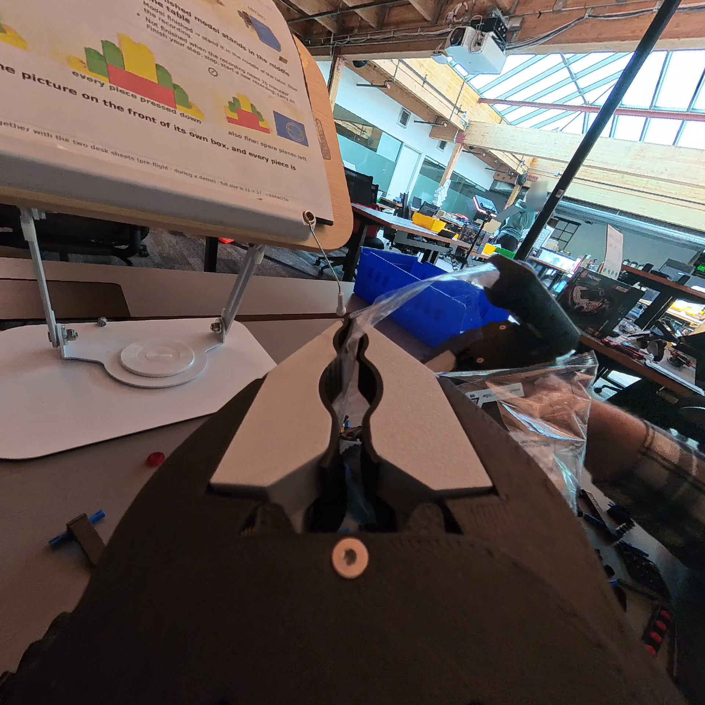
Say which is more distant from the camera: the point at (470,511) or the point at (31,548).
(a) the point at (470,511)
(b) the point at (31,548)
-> b
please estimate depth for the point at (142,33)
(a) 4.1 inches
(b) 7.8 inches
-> b
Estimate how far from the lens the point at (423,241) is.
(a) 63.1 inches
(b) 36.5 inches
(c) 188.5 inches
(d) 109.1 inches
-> d
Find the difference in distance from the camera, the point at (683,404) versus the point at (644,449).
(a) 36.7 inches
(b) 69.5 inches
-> a
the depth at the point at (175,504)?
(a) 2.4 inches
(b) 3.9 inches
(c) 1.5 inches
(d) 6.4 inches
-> a
